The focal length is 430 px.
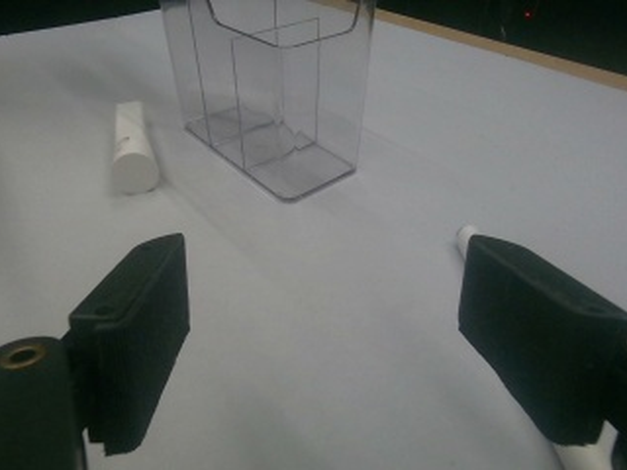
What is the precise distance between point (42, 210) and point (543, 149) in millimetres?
322

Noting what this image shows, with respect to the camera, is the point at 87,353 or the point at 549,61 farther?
the point at 549,61

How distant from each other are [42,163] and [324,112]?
0.192m

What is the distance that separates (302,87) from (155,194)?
10.8 centimetres

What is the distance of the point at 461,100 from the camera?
0.358 m

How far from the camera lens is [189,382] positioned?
15.8 cm

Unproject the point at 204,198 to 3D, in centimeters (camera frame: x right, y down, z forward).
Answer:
(-6.4, -2.1, 24.6)

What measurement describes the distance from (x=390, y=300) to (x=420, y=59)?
318 millimetres

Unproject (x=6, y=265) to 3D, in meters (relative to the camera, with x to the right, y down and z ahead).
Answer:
(-0.152, 0.015, 0.198)

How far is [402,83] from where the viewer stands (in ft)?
1.258

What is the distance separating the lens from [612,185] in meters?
0.272

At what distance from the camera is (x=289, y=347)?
0.566 feet

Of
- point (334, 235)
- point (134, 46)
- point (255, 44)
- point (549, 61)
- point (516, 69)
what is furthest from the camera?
point (549, 61)

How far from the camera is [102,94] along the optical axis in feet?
1.151

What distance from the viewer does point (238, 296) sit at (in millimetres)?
191

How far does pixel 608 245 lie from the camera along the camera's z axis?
22.9cm

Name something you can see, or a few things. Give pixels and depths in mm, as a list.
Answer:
- organizer (275, 89): 199 mm
